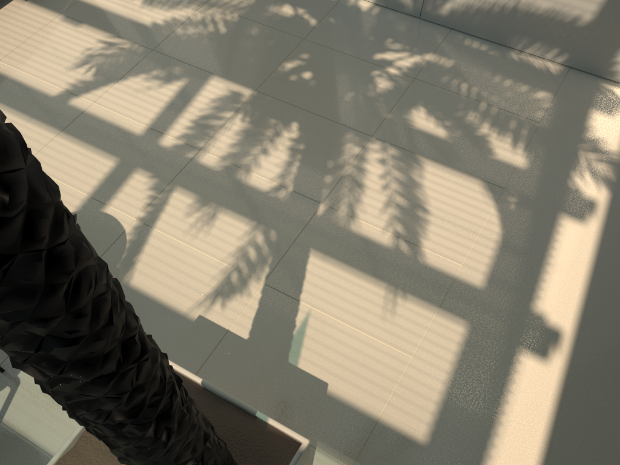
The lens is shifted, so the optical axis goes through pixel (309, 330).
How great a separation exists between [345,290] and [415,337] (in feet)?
1.89

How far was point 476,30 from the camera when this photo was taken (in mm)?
4857

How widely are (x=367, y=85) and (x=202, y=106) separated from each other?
4.72ft

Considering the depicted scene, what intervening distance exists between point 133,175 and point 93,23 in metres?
2.09

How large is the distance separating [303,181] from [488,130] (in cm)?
161

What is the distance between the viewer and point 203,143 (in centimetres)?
430

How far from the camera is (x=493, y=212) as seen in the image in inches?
155

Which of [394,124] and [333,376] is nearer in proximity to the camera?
[333,376]

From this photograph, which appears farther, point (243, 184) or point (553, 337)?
point (243, 184)

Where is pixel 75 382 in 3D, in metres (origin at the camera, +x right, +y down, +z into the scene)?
(-0.47, 0.11, 1.07)

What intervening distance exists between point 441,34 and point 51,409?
4615 mm

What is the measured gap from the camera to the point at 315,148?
14.0 ft

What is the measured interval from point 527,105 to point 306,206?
2156 millimetres

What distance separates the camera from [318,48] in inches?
191

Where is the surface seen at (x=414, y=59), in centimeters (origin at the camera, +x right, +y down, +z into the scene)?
(94, -244, 476)

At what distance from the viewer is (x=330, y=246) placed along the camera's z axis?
3.80 meters

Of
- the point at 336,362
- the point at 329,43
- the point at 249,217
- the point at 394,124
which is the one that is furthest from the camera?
the point at 329,43

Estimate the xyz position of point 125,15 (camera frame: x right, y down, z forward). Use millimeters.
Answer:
(-1788, -3059, 5121)

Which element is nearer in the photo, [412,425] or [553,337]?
[412,425]

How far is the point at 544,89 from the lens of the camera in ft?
14.9

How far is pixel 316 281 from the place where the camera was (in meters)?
3.66

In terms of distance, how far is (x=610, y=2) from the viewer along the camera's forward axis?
4.24 meters

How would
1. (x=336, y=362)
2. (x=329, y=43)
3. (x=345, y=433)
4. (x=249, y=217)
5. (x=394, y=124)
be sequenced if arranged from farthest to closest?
1. (x=329, y=43)
2. (x=394, y=124)
3. (x=249, y=217)
4. (x=336, y=362)
5. (x=345, y=433)
